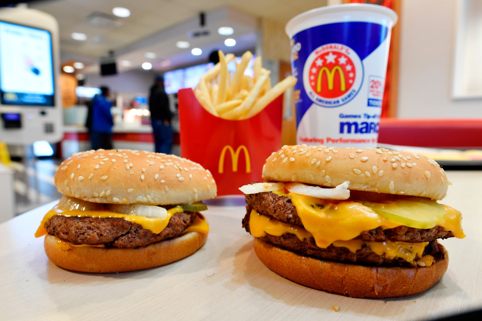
### 4.9 cm wide hole, the red fry carton pass or not
Nope.

### What's the straight distance from the melted cheese slice seen at column 352, row 219 over to the red fry carton seen at column 228, row 142? Tell me briefly.
I get 17.3 cm.

### Of the blue and white cup seen at column 340, row 73 and the bottom bun seen at column 351, row 274, which one is farther from the camera? Tell me briefly.
The blue and white cup, I'd say.

### Nearer to camera: the red fry carton, or the melted cheese slice seen at column 352, row 219? Tell me briefly.
The melted cheese slice, it seems.

